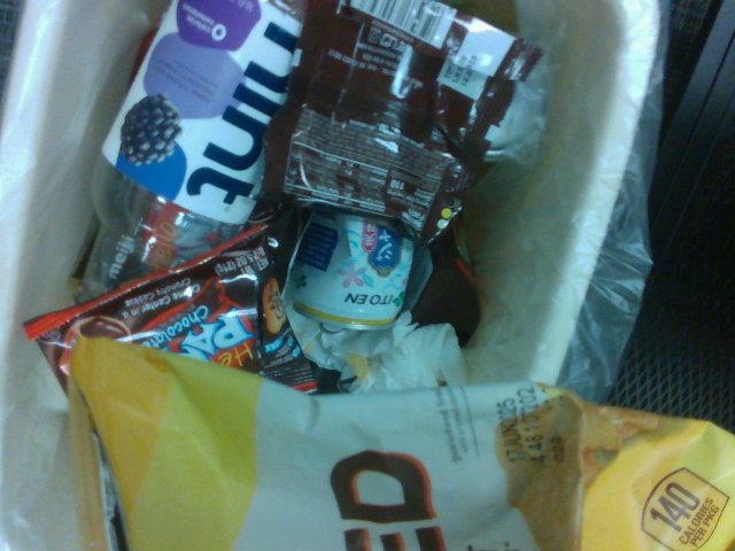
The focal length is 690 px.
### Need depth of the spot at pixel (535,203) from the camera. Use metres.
The spot at pixel (535,203) sits about 0.342 metres away.

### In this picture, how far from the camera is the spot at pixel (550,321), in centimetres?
I'd say 31.7 centimetres.

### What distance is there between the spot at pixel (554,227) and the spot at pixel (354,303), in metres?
approx 0.112 metres

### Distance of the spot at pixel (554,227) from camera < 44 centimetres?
yep

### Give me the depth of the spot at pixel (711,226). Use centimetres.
Approximately 52.1 centimetres.

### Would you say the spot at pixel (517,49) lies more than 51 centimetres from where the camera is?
nope

